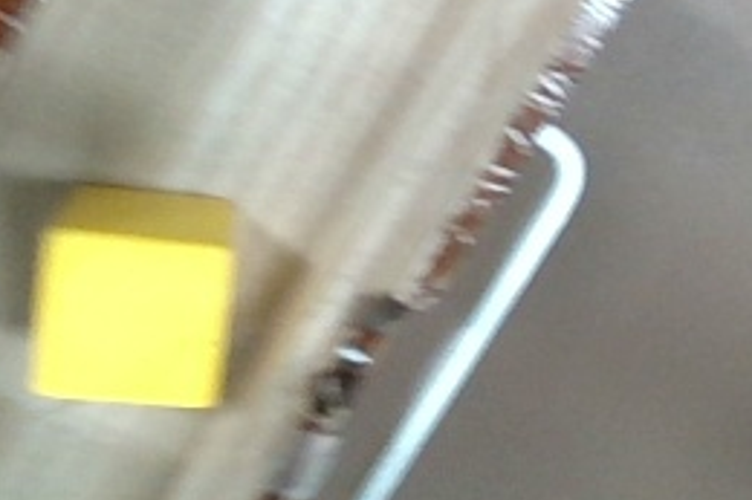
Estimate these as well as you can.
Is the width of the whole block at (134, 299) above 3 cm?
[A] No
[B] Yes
B
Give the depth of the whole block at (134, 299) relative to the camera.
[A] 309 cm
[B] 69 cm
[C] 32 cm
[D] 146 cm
C
